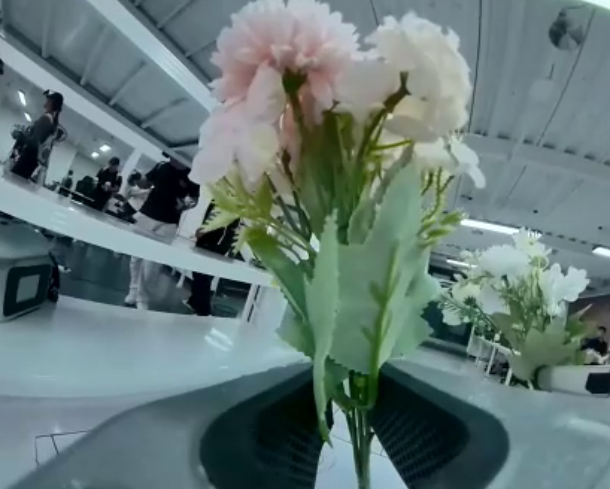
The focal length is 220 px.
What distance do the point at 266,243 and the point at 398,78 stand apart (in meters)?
0.085

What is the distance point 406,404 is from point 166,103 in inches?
37.22

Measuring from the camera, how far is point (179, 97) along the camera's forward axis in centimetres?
58.8

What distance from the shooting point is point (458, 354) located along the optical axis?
3931 mm

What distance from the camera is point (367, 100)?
7.1 centimetres

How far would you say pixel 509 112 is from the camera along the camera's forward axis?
1308 millimetres

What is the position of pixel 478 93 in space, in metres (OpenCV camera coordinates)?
(1.382, -1.319, 1.328)

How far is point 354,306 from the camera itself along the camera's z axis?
79 millimetres

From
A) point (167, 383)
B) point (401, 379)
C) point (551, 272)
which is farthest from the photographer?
point (167, 383)

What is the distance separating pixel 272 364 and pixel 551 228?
14.439 feet

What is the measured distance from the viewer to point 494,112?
4.584 feet

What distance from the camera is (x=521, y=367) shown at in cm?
15.2

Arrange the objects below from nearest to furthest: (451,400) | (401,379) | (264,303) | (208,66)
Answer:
(451,400) → (401,379) → (208,66) → (264,303)

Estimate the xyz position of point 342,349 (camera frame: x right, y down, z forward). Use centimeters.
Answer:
(1.4, 4.2, 8.3)

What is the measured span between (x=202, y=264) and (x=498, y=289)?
2.356 feet

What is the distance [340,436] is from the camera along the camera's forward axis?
1.259ft

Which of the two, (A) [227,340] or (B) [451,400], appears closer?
(B) [451,400]

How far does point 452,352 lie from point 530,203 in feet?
11.900

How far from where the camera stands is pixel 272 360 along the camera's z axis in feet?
3.570

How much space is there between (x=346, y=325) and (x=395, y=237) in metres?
0.038

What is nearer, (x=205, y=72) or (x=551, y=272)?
(x=551, y=272)

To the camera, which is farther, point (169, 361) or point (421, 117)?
point (169, 361)

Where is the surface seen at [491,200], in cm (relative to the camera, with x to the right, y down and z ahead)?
(267.4, -68.0, 254.4)
